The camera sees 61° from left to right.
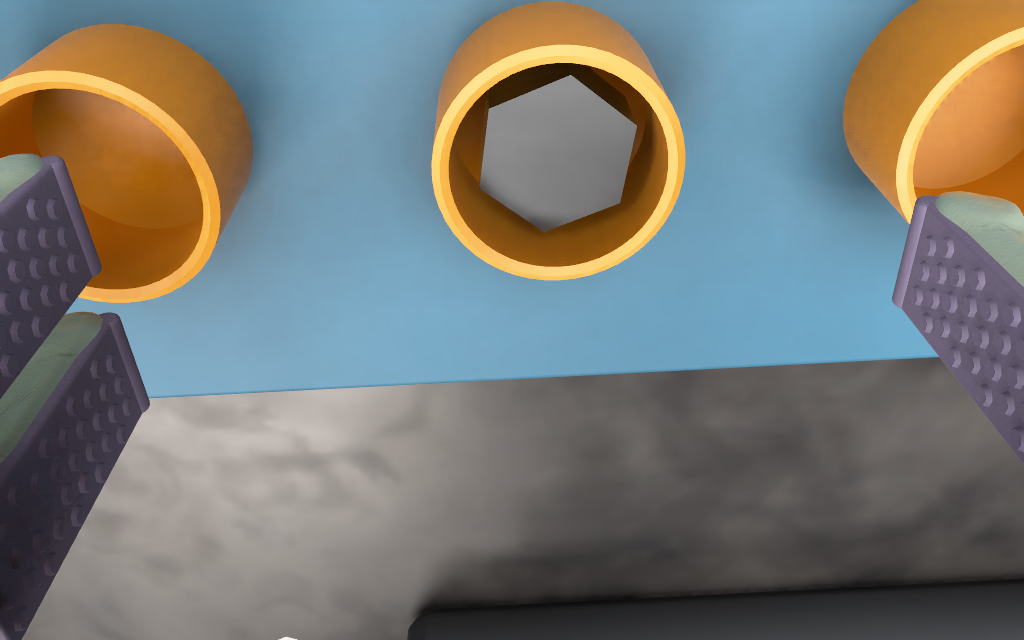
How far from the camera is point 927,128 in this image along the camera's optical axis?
0.18 metres

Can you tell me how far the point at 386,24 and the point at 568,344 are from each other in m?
0.09

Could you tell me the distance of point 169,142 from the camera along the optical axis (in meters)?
0.18

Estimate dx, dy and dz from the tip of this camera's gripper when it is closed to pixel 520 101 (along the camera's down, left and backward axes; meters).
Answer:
(-0.032, -0.002, -0.025)

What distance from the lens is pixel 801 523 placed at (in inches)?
10.74

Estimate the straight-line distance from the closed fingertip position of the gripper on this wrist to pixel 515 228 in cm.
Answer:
4.7

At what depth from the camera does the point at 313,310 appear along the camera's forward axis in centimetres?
20.6

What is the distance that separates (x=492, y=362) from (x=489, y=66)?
0.09 metres

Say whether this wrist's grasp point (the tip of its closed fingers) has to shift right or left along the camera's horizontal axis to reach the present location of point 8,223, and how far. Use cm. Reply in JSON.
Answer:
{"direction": "left", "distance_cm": 6.1}

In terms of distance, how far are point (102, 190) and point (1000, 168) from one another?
0.631 feet

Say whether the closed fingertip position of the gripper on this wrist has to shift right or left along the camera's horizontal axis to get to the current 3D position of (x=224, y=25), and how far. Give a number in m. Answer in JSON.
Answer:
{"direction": "left", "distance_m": 0.055}

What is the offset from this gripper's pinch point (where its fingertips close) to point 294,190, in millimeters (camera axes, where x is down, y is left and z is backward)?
(-20, 47, -56)

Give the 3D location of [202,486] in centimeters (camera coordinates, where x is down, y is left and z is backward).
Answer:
(4.9, 9.1, -25.6)

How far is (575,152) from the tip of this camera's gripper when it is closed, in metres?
0.04

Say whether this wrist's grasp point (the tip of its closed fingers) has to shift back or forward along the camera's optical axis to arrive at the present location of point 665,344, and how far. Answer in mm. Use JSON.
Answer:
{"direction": "forward", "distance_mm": 82}

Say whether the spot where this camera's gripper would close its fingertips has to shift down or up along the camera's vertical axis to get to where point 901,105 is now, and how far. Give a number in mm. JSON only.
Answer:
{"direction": "up", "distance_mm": 31}

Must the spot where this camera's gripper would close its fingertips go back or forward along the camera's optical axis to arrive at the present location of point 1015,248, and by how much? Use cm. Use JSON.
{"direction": "back", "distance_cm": 2.1}

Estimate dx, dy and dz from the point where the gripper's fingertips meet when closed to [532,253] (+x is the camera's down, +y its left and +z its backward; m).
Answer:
(-0.005, -0.005, -0.039)

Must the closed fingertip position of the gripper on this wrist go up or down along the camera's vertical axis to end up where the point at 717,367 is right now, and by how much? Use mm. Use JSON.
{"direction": "down", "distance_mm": 20}

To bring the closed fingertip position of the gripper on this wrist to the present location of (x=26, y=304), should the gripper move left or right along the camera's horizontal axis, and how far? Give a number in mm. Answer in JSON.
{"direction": "left", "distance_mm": 60}
